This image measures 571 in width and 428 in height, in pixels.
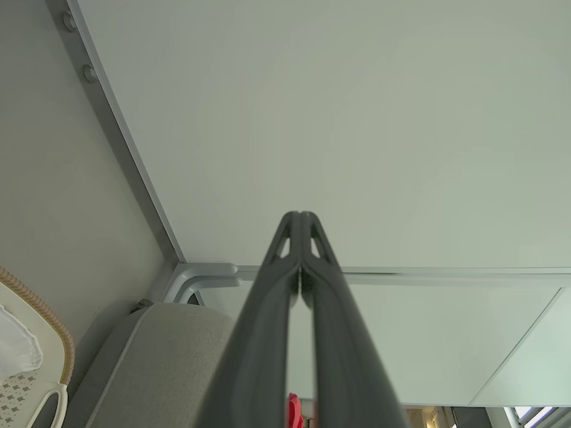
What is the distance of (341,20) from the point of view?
46.3 centimetres

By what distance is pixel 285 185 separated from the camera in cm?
68.2

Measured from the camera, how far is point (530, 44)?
0.444m

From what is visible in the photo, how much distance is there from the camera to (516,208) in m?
0.646

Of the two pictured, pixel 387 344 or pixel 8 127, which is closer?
pixel 8 127

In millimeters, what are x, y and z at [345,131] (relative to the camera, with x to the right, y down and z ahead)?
(124, -169, 583)

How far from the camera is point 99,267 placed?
2.134ft

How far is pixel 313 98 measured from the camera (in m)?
0.550

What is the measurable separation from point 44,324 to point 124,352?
258 millimetres

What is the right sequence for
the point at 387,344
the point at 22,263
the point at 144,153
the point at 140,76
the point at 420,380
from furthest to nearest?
the point at 420,380, the point at 387,344, the point at 144,153, the point at 140,76, the point at 22,263

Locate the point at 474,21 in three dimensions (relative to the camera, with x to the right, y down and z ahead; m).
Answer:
(0.305, -0.310, 0.436)

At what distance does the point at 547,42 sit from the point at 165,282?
106.7cm

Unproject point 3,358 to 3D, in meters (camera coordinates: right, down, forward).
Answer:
(-0.391, 0.201, 0.392)

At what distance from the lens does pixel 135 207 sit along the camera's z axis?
0.779m

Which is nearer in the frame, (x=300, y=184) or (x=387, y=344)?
(x=300, y=184)

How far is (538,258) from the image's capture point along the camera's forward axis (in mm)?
739

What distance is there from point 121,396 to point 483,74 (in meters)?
0.868

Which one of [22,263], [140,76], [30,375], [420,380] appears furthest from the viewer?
[420,380]

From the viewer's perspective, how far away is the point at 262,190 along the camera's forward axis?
2.287 ft

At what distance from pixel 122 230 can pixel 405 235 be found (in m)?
0.714

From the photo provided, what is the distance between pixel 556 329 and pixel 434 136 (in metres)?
0.844

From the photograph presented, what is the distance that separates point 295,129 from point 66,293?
0.562 m

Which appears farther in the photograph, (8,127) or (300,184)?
(300,184)
